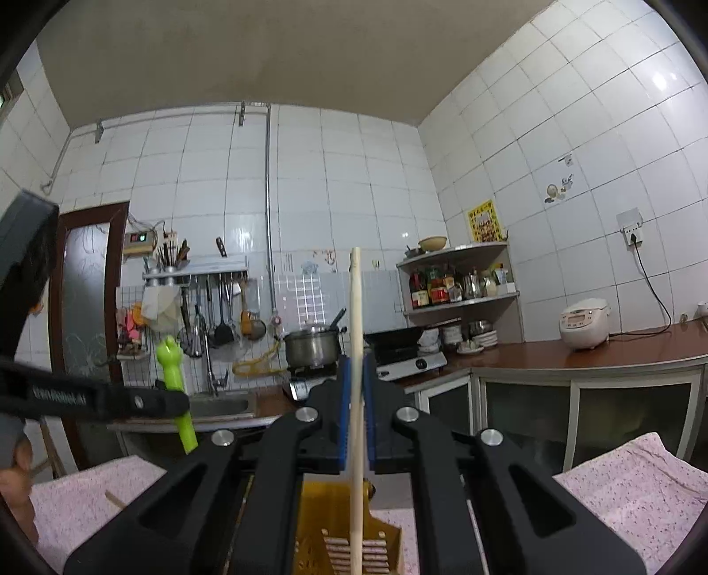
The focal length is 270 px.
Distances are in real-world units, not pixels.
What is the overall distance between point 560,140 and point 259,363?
2.051 metres

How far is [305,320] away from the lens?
148.1cm

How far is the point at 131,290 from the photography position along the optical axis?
1.116m

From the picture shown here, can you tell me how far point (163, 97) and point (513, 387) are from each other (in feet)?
8.795

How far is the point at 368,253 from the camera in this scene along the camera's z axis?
171.9cm

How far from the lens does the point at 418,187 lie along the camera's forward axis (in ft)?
6.571

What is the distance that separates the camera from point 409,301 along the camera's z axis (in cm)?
175.2

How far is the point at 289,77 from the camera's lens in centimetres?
140.9

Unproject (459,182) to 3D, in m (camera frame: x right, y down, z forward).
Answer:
(0.790, -0.815, 1.822)

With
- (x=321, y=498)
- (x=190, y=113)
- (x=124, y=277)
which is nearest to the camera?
(x=321, y=498)

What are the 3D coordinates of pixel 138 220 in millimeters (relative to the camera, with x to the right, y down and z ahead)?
(-1262, -413, 1181)

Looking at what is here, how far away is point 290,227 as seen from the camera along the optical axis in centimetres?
154.4

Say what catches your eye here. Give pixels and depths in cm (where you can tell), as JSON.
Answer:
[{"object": "basket", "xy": [319, 531]}, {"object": "chopstick", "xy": [355, 354], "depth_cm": 12.6}]

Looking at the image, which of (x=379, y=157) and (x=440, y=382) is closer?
(x=440, y=382)

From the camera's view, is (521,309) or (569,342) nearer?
(569,342)

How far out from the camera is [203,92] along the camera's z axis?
1.303 meters

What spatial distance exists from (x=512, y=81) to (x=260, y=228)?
1.900m

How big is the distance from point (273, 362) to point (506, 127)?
2.017 metres
